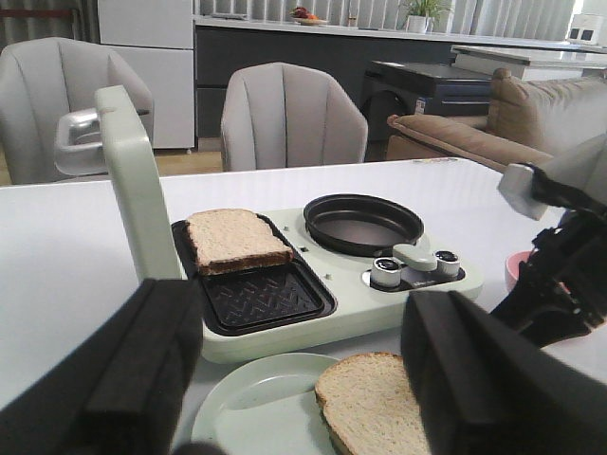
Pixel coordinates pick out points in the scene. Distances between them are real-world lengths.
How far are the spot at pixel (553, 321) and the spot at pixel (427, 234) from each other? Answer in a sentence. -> The spot at pixel (427, 234) lies at a distance from the spot at pixel (553, 321) of about 11.5in.
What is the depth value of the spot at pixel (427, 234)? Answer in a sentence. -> The spot at pixel (427, 234) sits 25.6in from the camera.
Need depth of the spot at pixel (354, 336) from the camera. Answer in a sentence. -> The distance between the lens and the spot at pixel (354, 336) is 20.5in.
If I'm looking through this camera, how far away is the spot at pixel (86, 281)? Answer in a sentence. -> The distance between the lens and the spot at pixel (86, 281) is 23.1in.
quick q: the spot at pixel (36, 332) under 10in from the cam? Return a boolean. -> false
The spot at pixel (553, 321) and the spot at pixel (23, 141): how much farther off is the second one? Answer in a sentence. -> The additional distance from the camera to the spot at pixel (23, 141), beyond the spot at pixel (553, 321), is 43.3in.
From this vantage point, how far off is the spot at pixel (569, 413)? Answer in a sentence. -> The estimated depth of the spot at pixel (569, 413) from the camera is 2.5in.
